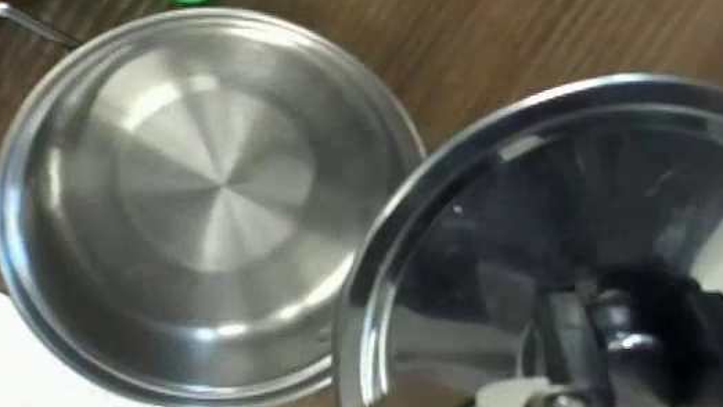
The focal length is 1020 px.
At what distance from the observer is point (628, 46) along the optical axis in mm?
266

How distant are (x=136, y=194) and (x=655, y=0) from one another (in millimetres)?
143

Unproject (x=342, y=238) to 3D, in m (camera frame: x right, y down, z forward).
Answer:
(-0.005, 0.010, 0.276)

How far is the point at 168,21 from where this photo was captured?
0.734ft

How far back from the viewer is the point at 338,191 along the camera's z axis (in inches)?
10.66

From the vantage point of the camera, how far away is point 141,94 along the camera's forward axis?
252 millimetres

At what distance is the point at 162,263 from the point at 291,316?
0.119 feet

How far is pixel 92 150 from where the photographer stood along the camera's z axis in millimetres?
252

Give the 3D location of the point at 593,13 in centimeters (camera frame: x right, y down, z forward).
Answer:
(6.1, -5.0, 26.2)

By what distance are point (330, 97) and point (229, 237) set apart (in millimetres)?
49

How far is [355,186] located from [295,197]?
16 mm

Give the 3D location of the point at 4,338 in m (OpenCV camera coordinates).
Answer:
(-0.362, 0.140, 1.087)

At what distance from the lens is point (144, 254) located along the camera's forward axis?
0.270 meters

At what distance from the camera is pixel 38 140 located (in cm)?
23.6

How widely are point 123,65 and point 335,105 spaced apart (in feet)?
0.165

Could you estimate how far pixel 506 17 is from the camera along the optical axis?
26.1 centimetres

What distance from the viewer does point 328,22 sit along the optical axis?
0.847 ft
